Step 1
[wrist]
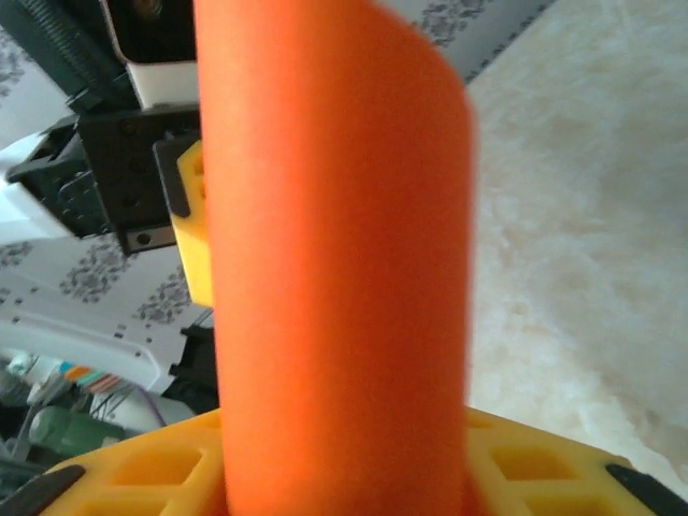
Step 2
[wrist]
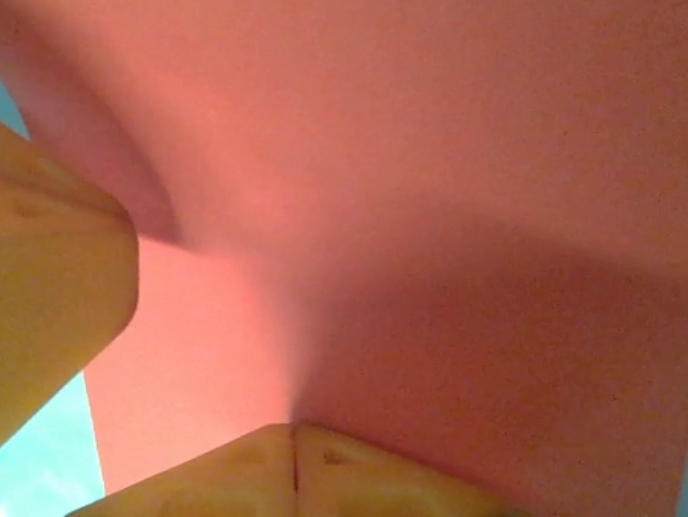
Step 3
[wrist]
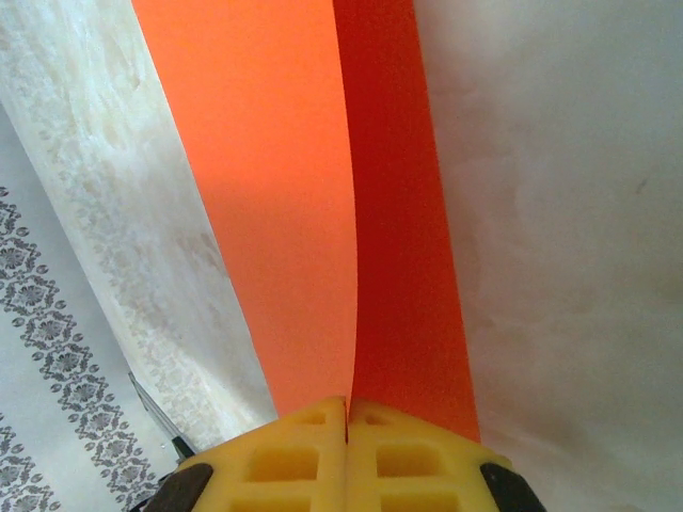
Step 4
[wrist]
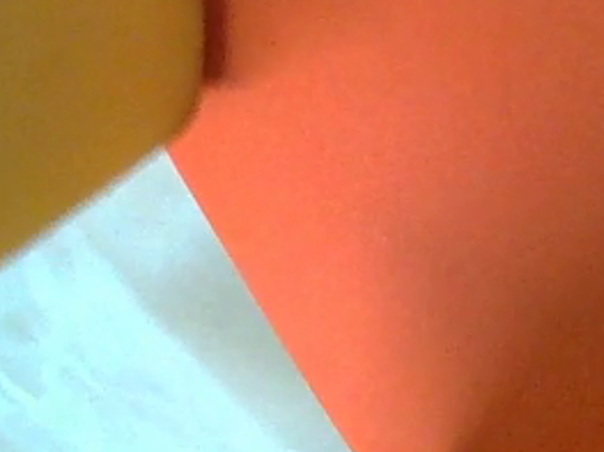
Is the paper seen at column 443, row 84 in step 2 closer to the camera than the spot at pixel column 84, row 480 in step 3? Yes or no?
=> yes
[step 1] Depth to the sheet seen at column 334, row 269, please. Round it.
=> around 5 cm
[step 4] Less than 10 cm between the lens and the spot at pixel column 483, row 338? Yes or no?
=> yes
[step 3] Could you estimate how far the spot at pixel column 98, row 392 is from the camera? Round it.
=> around 68 cm
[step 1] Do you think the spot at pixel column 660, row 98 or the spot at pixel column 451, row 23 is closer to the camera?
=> the spot at pixel column 660, row 98
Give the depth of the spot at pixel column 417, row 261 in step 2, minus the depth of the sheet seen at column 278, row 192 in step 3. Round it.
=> -5 cm
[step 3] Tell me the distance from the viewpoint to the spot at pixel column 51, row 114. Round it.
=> around 32 cm
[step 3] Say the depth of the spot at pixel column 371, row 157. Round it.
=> around 8 cm
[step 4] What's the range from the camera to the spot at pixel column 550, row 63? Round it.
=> around 6 cm
